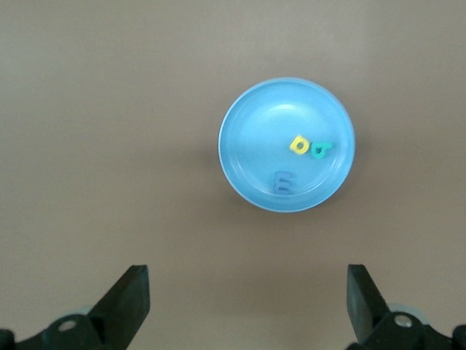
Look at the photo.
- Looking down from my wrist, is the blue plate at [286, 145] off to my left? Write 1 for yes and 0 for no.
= 0
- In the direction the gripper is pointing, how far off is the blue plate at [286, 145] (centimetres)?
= 34.9
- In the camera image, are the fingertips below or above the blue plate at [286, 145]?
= below
